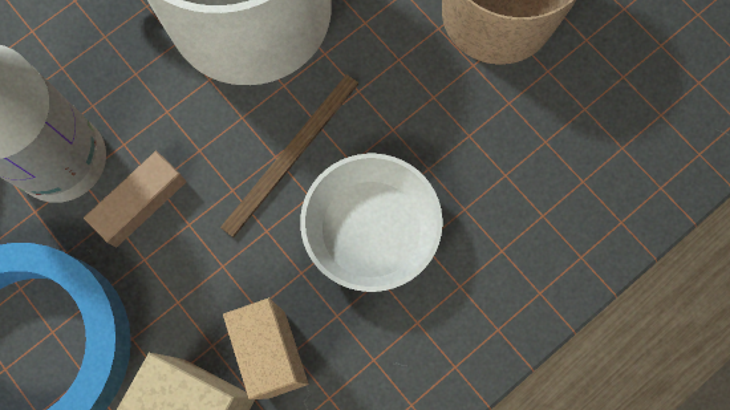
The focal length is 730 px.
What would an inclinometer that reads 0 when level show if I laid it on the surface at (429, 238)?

66°

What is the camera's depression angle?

75°

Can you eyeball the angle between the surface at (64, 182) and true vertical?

0°

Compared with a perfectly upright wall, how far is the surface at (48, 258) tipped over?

90°

